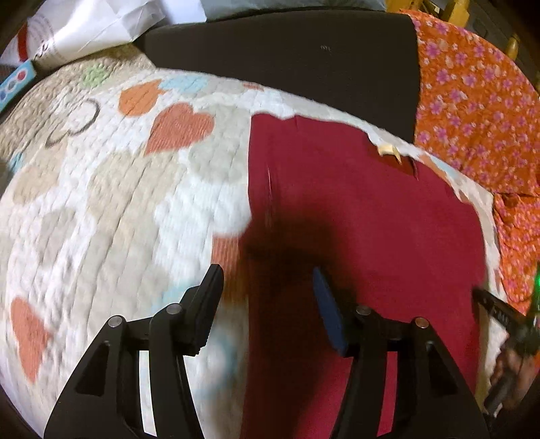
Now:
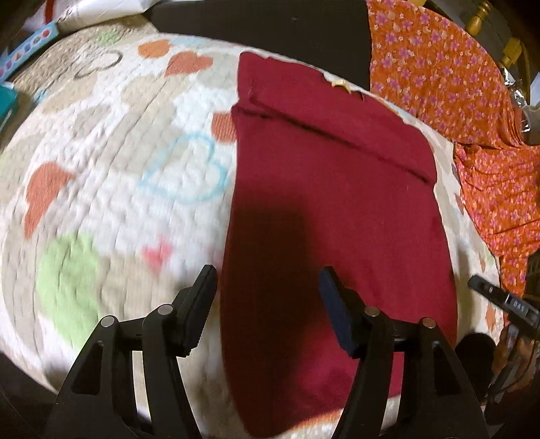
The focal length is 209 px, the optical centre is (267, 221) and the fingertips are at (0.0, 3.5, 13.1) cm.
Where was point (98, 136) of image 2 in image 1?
[65, 271]
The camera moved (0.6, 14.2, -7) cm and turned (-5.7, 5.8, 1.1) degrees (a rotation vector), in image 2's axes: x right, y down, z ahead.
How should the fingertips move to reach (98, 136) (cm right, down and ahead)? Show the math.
Same point in image 1: (65, 271)
Lens distortion: too large to triangulate
Depth by eye ~ 17.6 cm
Right of the camera ~ -20.6 cm
Down from the camera ~ -10.4 cm
From the fingertips = (right, down, depth) - fingertips = (-20.6, -10.4, 17.6) - (0.0, 3.5, 13.1) = (-20.6, -13.9, 4.5) cm
Between the fingers? no
